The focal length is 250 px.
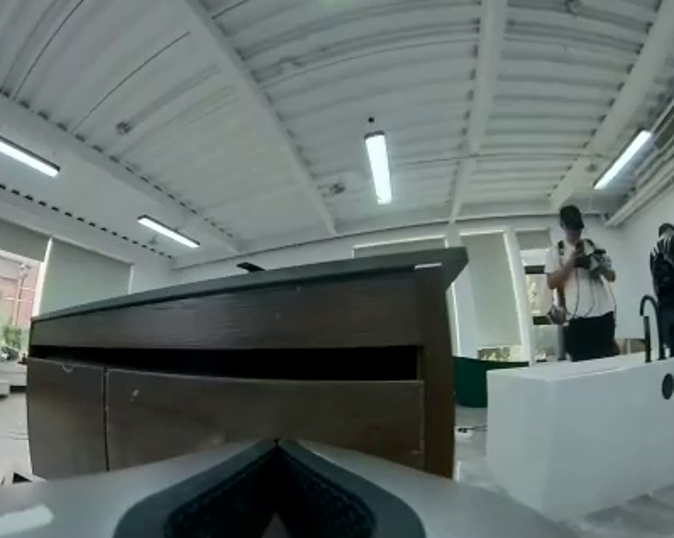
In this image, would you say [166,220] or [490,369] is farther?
[166,220]

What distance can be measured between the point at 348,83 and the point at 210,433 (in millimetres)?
2632

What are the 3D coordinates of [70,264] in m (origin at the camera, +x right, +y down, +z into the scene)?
(-4.396, -0.266, 2.931)

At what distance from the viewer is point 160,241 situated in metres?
4.309

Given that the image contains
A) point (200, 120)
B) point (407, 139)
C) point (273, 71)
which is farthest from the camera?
point (407, 139)

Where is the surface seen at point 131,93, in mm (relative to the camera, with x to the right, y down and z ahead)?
(-1696, -1674, 1658)

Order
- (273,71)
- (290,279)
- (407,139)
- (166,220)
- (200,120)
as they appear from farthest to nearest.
1. (166,220)
2. (407,139)
3. (200,120)
4. (273,71)
5. (290,279)

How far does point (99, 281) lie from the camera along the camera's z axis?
3440 millimetres

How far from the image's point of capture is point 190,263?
4.960 metres

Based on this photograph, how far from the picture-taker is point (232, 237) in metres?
4.543

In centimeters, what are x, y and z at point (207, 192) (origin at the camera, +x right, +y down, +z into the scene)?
(-171.8, -111.2, 322.5)

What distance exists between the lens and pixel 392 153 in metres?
3.000

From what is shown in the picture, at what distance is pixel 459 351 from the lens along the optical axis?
3795 millimetres

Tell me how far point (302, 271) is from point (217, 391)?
4.81 inches

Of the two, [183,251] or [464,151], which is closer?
[464,151]

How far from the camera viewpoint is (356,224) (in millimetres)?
4411

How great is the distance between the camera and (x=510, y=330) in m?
3.747

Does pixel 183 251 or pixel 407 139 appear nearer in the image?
pixel 407 139

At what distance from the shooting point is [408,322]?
0.167 meters

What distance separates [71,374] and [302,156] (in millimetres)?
3052

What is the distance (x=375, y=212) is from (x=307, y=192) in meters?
1.369

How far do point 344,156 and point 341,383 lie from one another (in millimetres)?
3170

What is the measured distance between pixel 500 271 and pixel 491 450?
3.457 meters
